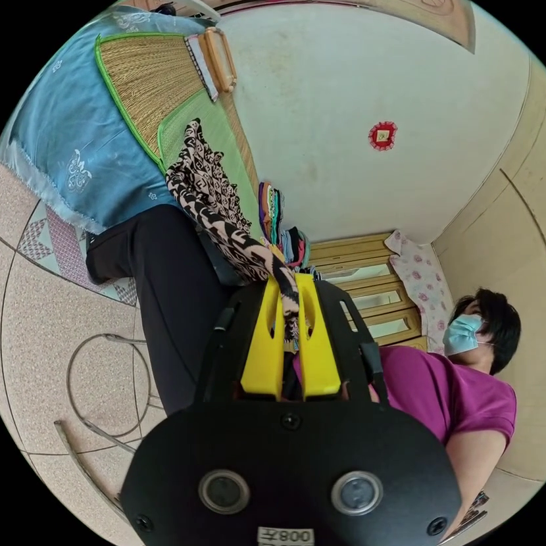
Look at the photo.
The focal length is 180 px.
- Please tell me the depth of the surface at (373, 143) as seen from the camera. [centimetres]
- Roughly 124.9 centimetres from the viewpoint.
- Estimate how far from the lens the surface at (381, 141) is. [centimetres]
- The surface at (381, 141) sits about 121.6 centimetres away.
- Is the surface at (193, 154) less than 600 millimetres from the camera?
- yes
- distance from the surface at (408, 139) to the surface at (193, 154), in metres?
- Somewhere around 1.837 metres.
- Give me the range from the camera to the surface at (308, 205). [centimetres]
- About 202.8 centimetres from the camera.
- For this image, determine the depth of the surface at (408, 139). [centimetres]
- The depth is 112.2 centimetres.
